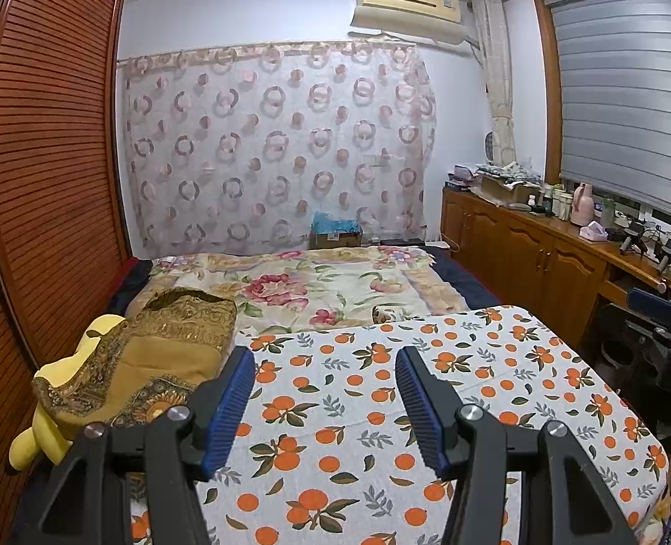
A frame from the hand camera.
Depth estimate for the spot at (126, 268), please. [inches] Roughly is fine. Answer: roughly 42in
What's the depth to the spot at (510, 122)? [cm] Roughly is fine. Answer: roughly 178cm
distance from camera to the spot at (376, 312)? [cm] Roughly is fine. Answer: roughly 88cm
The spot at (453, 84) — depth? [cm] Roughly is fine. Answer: roughly 196cm
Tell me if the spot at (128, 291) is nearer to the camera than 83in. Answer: yes
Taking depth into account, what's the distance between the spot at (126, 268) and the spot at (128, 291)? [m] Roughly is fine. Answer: roughly 0.15m
